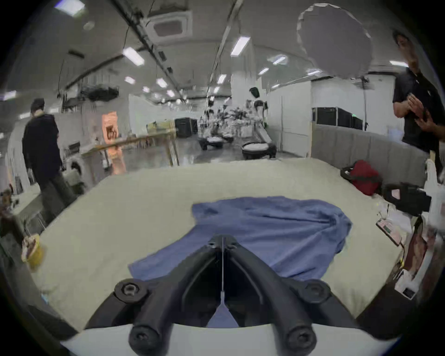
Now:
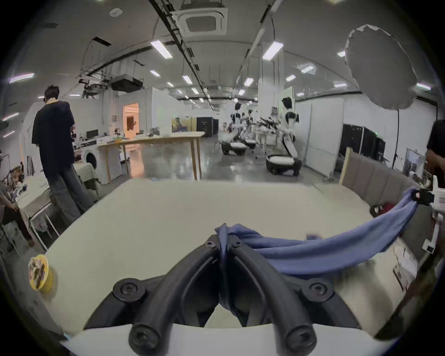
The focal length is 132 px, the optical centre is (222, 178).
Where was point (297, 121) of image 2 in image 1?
[266, 108]
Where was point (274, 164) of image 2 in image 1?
[249, 151]
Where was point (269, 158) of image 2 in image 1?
[244, 147]
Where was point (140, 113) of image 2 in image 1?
[119, 121]
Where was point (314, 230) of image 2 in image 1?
[271, 188]
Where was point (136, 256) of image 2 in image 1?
[111, 220]
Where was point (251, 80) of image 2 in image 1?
[224, 76]
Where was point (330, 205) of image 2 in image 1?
[293, 171]
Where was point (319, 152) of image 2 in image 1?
[293, 136]
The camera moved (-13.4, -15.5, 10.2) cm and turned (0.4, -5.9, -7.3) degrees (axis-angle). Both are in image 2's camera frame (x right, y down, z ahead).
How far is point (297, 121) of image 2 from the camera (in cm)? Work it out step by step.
Match in image 1: (266, 108)
Lens distortion: too large to triangulate
Estimated depth ≈ 207.7 cm
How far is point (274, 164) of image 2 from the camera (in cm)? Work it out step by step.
Match in image 1: (249, 151)
Lens distortion: small
Without the rotation = (249, 151) rotated by (-0.4, 5.9, 7.3) degrees = (267, 156)
Shift in y = 156 − 164 = -8 px, too small to triangulate
Estimated depth ≈ 232.7 cm
